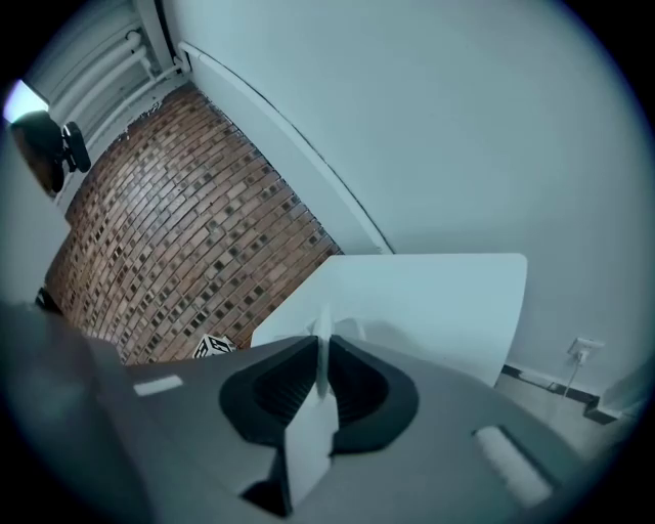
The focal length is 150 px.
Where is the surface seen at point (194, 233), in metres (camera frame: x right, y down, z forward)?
(-0.700, -0.138, 0.673)

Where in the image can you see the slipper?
(312, 429)

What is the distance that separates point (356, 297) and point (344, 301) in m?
0.041

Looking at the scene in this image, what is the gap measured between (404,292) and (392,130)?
0.332 m

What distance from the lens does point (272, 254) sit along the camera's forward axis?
82.2cm

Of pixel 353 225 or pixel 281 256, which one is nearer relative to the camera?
pixel 353 225

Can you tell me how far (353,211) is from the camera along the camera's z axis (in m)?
0.513

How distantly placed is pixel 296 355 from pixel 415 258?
36.0cm

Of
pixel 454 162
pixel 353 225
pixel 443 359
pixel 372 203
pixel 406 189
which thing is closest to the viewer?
pixel 443 359

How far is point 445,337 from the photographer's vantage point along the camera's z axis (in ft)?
0.546

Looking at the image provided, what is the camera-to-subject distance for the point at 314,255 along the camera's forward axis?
35.49 inches

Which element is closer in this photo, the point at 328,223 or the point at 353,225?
the point at 353,225

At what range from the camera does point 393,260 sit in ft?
1.341

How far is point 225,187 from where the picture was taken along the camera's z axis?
715 millimetres

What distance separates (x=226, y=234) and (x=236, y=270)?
0.200 metres

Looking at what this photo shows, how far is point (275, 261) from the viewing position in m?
0.829

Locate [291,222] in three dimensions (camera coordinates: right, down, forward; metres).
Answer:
(-0.197, -0.210, 0.848)

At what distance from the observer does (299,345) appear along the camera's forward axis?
9.1cm
